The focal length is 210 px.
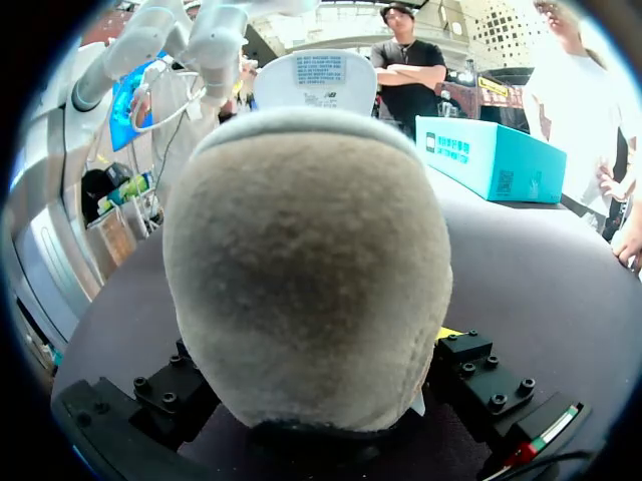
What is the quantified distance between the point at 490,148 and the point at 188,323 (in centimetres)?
41.5

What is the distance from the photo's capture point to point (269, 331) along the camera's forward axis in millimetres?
41

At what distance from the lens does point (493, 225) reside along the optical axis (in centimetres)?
22.8

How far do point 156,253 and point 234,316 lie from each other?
0.32 metres

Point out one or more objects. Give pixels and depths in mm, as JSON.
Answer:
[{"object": "teal box", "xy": [486, 155], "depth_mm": 276}]

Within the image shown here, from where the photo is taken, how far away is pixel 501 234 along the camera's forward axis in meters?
0.21

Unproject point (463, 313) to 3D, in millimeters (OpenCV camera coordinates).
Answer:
(95, 49, 129)

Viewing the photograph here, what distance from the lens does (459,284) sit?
0.15 m

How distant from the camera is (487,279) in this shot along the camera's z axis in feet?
0.50

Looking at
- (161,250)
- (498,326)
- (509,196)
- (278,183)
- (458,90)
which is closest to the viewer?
(278,183)

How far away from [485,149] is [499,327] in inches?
12.41

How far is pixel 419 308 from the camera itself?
0.151 feet

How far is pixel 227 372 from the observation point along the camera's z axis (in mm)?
42

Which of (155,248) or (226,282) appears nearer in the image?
(226,282)

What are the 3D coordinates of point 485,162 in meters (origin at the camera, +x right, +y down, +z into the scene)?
(0.265, -0.148, 0.283)

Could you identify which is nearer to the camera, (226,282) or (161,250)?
(226,282)

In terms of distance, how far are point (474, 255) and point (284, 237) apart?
0.21 meters

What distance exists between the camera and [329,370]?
0.138ft
